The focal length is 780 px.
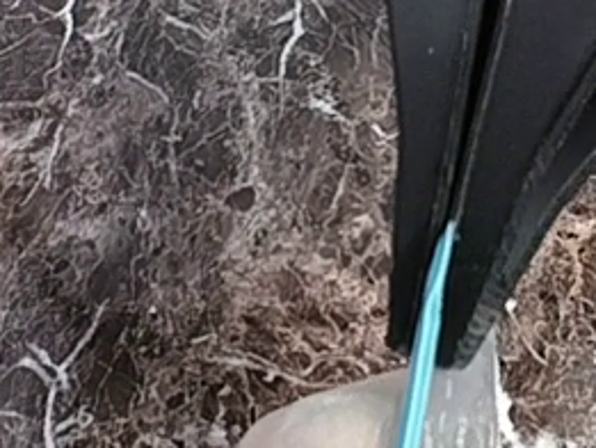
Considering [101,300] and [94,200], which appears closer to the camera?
[101,300]

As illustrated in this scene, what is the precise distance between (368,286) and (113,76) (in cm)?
22.2

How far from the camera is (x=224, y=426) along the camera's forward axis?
36.4 cm

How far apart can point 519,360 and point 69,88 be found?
1.061 ft

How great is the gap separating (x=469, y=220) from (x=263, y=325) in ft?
0.953

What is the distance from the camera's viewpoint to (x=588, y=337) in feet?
1.201

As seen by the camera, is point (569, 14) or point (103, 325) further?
point (103, 325)

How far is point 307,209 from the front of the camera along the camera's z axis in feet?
1.385

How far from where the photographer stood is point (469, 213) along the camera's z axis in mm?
106

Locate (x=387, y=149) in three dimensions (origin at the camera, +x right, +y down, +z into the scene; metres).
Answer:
(0.050, -0.042, 0.438)

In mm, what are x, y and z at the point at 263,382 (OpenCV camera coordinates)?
(-17, 76, 373)

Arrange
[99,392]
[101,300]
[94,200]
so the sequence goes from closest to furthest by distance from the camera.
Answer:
[99,392], [101,300], [94,200]

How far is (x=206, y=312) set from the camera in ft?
1.300

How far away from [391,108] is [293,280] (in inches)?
4.86

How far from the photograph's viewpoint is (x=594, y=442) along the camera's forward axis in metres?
0.338

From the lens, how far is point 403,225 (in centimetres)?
11.3

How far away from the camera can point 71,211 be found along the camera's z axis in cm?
43.7

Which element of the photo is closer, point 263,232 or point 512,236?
point 512,236

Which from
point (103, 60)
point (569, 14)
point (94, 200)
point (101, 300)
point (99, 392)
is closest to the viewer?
point (569, 14)

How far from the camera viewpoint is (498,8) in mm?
106

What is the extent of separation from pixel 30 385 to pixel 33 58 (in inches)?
9.27

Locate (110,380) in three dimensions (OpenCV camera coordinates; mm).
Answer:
(-94, 78, 381)

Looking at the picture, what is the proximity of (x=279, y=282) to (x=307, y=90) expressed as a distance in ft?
0.424
